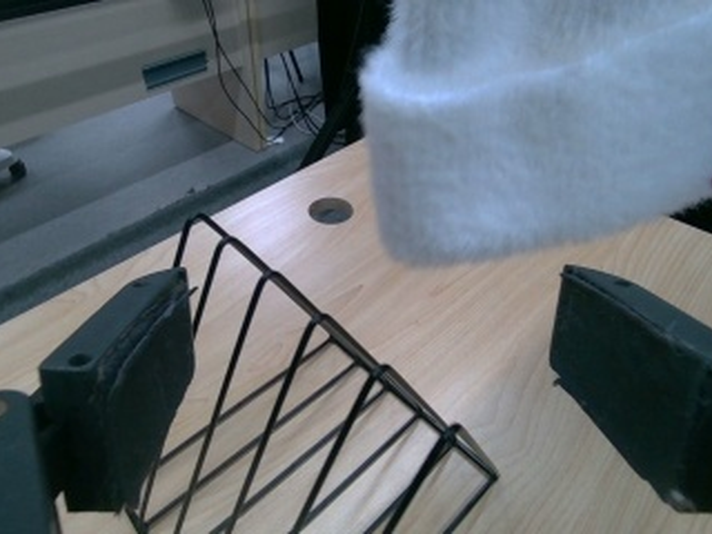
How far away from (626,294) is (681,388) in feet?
0.06

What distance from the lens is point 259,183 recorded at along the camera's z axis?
5.314 feet

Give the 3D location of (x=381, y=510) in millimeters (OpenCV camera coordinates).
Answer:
(15, 152, 302)

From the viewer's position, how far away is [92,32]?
3.782 ft

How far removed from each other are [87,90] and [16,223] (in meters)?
0.49

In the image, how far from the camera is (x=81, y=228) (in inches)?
54.13

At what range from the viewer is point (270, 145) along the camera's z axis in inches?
68.48

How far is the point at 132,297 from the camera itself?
0.08 m

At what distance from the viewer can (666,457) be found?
2.93 inches

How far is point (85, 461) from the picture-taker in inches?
2.50

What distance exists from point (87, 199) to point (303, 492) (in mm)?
1476

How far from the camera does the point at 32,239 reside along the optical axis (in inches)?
52.24

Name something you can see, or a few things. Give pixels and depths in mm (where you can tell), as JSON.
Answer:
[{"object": "rack", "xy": [317, 390], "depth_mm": 362}, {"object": "white hat", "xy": [559, 123]}]

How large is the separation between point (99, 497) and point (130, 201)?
158.9 cm

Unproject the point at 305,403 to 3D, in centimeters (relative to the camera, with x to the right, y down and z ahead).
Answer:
(-3.7, 10.0, 35.2)

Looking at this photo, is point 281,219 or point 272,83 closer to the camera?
point 281,219

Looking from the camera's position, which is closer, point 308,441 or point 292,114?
point 308,441

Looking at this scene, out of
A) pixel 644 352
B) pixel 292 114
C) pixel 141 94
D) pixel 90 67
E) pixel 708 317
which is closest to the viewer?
pixel 644 352
